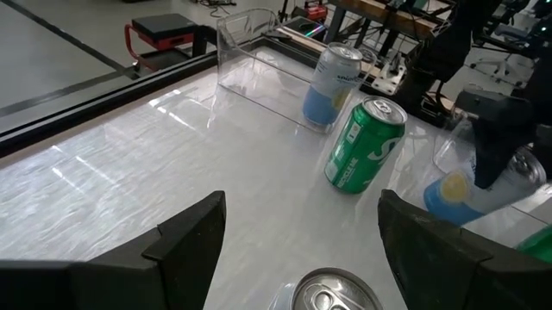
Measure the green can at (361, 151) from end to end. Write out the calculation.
True size ≈ 12.8 cm
Edges: (342, 190), (389, 100)
Size in the image = √((389 - 342)² + (190 - 100)²) = 102 px
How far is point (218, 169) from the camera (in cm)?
36.4
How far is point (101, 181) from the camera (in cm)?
31.1
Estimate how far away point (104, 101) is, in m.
0.393
